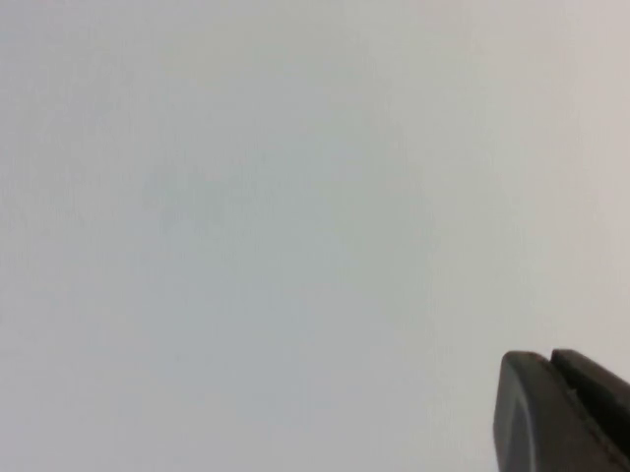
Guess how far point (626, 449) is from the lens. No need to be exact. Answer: 3 in
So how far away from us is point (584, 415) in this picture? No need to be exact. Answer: 3 in
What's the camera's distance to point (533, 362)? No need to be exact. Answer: 4 in
